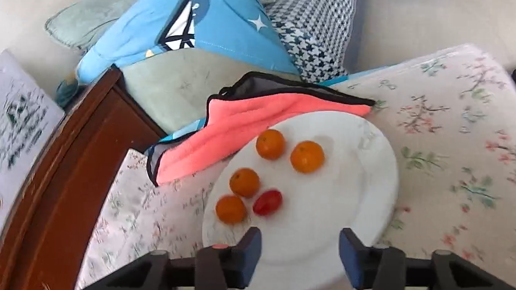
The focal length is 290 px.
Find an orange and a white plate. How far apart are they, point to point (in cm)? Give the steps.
Orange: at (307, 157), depth ≈ 27.1 cm
White plate: at (352, 192), depth ≈ 24.8 cm
Gap across the image ≈ 5.0 cm
Depth gap = 27.1 - 24.8 = 2.3 cm
Total distance = √(gap across the image² + depth gap²) = √(5.0² + 2.3²) = 5.5 cm
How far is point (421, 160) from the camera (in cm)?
24.2
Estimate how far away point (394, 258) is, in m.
0.09
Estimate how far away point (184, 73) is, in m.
0.43
